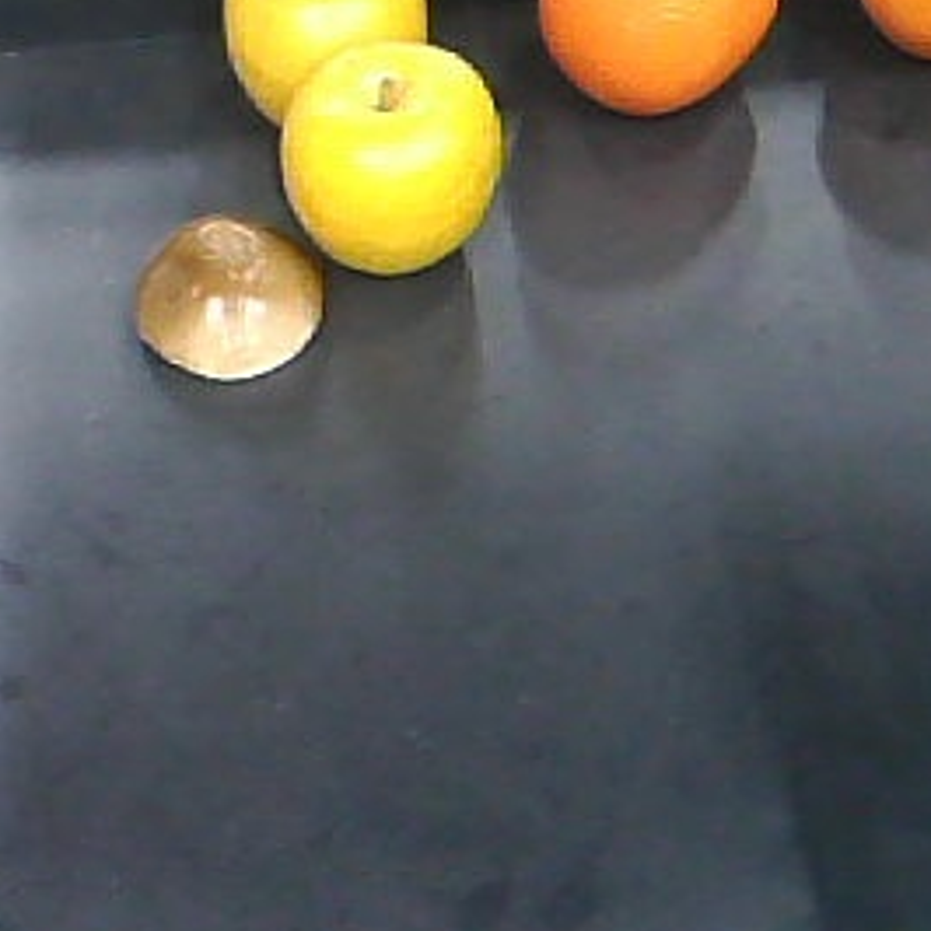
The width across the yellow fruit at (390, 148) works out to 7.8 centimeters.
